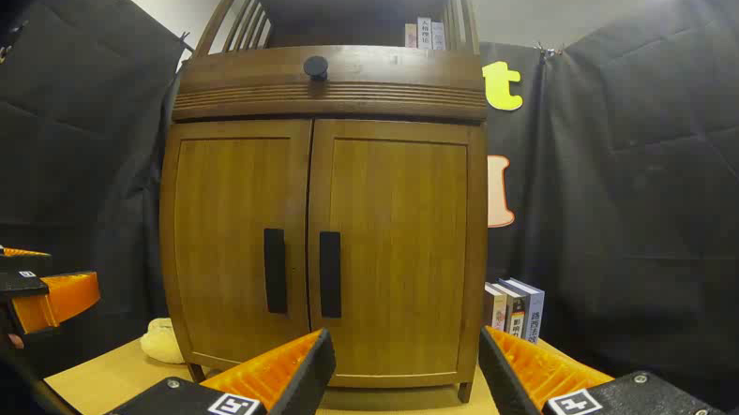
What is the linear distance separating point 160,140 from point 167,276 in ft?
3.507

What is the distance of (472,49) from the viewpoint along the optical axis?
0.502 meters

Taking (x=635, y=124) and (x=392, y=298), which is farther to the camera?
(x=635, y=124)

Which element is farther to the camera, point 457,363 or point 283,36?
point 283,36

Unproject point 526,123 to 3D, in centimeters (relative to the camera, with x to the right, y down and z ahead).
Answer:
(71.3, -44.2, 119.7)

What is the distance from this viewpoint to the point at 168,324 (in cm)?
71.0

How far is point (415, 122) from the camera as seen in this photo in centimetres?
45.9

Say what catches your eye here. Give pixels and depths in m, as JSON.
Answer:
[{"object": "round dark knob", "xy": [315, 66], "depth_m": 0.422}, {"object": "brown wooden shoe cabinet", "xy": [325, 248], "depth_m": 0.427}]

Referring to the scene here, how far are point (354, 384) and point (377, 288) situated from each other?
0.746ft

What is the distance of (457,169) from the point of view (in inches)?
17.74

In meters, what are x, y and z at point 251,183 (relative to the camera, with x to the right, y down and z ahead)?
(-0.187, -0.042, 0.450)

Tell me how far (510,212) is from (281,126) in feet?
3.459

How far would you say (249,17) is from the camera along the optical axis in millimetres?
645

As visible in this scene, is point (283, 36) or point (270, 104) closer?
point (270, 104)

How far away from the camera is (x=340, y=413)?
18.47 inches

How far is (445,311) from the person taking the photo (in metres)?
0.449

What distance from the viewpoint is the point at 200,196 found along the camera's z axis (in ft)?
1.471

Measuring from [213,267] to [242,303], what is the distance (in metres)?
0.083
